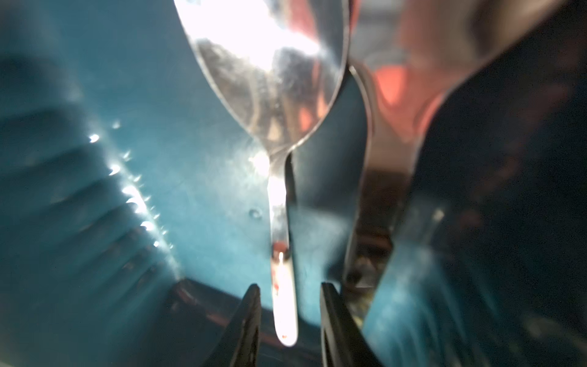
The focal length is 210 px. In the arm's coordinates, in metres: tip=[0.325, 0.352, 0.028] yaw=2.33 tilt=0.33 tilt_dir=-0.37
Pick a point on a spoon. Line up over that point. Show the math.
Spoon: at (269, 79)
Spot straight below the gripper: (293, 290)
Offset right in the picture ≈ -0.007 m
Offset up in the picture ≈ 0.085 m
Picture right, in the arm's axes = (cos(yaw), sin(yaw)) = (cos(2.33), sin(2.33)) = (-0.688, 0.725)
Picture up, in the arm's axes = (-sin(yaw), cos(yaw)) = (-0.725, -0.688)
Move = offset right × picture right + offset up × picture up = -0.007 × (-0.688, 0.725) + 0.085 × (-0.725, -0.688) = (-0.057, -0.064) m
Target = tip + move = (0.325, 0.352) + (-0.057, -0.064) = (0.268, 0.288) m
Length of the move = √((-0.057)² + (-0.064)²) = 0.086 m
Lined up before moving (within 0.02 m)? 0.086 ≥ 0.02, so no
